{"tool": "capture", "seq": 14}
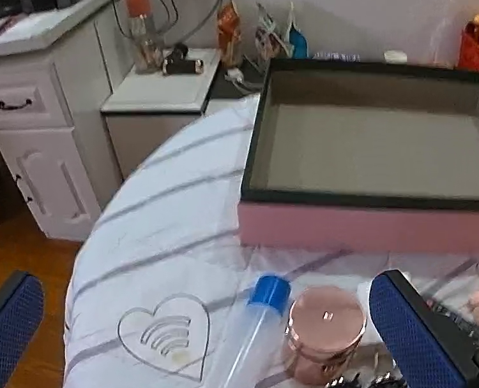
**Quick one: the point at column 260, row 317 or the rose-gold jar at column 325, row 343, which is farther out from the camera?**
The point at column 260, row 317.

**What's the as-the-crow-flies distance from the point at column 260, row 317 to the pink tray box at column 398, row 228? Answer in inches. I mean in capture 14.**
4.7 inches.

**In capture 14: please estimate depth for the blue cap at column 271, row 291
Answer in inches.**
10.1 inches.

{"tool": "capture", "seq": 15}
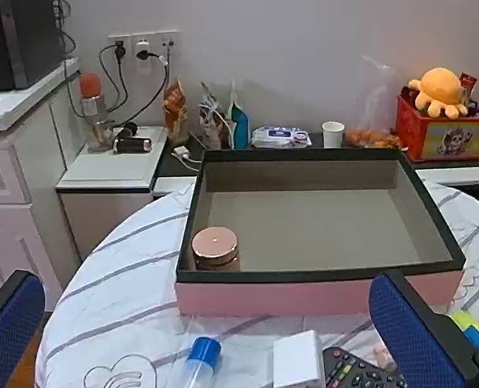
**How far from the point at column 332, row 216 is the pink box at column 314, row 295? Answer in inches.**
6.4 inches.

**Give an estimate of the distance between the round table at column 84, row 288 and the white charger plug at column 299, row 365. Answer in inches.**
9.5 inches.

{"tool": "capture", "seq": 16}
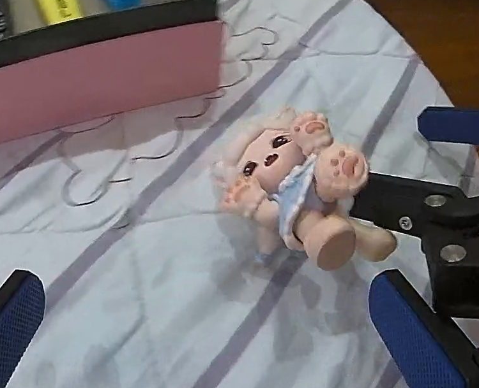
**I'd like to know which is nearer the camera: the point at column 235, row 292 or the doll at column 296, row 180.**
The doll at column 296, row 180.

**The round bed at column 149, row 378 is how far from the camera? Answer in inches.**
5.1 inches.

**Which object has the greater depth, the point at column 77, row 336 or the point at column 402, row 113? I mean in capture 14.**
The point at column 402, row 113.

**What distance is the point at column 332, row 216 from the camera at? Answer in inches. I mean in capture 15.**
19.3 inches.

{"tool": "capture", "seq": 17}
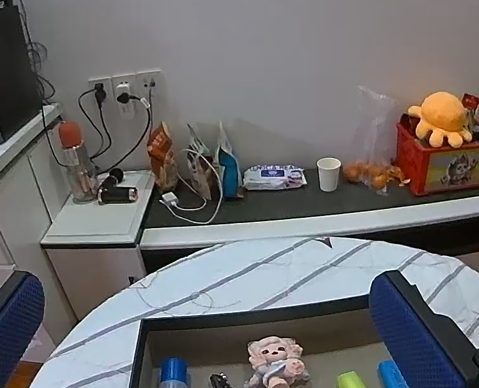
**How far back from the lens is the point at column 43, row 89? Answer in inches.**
46.6 inches.

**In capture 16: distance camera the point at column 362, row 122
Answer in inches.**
8.0 inches.

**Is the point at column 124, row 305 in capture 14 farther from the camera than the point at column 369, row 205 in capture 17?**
No.

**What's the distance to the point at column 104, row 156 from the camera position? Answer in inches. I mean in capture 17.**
51.0 inches.

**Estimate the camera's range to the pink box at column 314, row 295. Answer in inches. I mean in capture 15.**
13.8 inches.

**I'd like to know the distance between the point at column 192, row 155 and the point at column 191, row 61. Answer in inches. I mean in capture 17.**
11.6 inches.

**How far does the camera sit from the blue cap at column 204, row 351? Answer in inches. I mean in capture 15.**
12.3 inches.

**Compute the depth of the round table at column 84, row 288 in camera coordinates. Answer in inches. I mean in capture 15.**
15.6 inches.

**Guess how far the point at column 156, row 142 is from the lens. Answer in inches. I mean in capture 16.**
7.2 inches.

